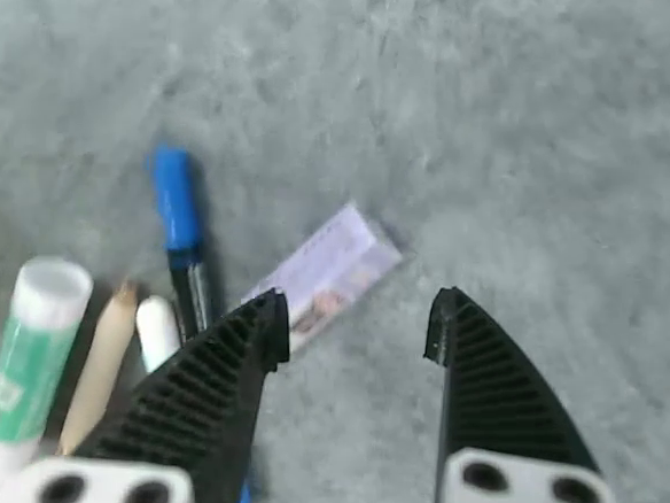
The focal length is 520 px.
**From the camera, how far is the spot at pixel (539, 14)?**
12.5 centimetres

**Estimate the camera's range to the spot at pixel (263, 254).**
15.3 centimetres

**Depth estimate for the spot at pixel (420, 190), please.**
14.3 centimetres

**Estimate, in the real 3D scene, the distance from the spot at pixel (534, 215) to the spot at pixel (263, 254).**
7.7 centimetres

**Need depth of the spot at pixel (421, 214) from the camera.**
14.6 centimetres

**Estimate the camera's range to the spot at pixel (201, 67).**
13.3 centimetres

